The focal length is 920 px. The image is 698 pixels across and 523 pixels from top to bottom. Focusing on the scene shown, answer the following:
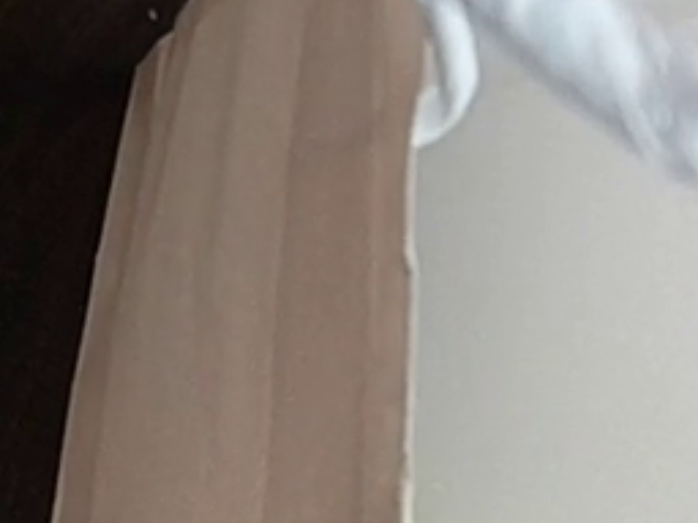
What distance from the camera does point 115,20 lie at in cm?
34.1

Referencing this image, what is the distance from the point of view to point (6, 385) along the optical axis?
0.321 m

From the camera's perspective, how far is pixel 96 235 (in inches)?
13.22

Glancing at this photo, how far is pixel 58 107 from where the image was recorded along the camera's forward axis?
1.089ft

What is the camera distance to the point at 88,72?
0.336m

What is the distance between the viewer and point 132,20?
0.343 m

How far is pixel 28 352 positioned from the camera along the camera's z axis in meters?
0.325
